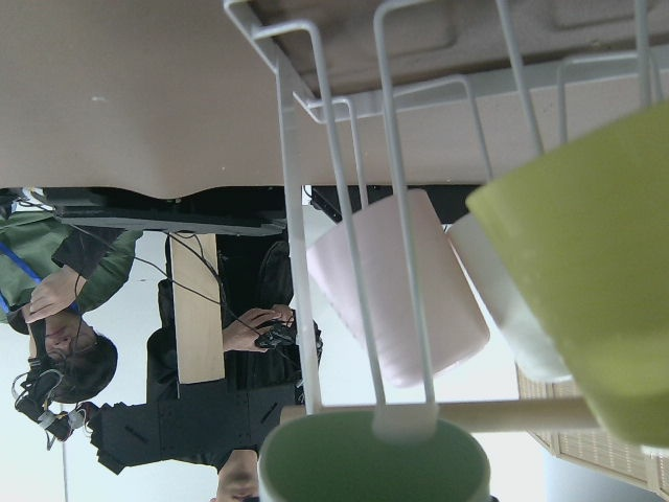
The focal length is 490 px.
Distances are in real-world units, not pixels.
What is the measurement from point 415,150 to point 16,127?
0.289 metres

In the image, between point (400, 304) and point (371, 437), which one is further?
point (400, 304)

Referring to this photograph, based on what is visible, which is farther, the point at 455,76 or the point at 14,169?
the point at 14,169

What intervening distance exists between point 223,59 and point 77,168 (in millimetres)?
225

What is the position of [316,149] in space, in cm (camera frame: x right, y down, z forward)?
(-1.5, -8.4, 38.9)

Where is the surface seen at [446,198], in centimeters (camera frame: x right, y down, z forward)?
(13.5, -6.7, 58.7)

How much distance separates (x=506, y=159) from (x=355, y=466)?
1.271 feet

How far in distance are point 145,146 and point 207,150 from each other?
44mm

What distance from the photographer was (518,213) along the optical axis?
0.130 m

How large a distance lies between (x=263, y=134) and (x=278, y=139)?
0.017 m

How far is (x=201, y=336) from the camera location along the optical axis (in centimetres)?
105.6

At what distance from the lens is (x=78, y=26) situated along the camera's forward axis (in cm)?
19.3

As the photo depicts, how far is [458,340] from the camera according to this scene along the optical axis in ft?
0.715

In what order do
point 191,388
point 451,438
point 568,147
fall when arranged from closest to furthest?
point 568,147 < point 451,438 < point 191,388

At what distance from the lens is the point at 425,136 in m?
0.380

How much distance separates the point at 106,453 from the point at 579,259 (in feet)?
3.522

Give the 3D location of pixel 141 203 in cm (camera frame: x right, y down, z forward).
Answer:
(-19.7, -5.1, 49.5)

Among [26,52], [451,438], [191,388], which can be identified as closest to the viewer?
[451,438]

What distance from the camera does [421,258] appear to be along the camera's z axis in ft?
0.737

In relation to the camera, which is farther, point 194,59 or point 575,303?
point 194,59

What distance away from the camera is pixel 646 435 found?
0.418 ft

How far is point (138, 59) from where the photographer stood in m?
0.223

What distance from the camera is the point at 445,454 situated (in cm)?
15.8
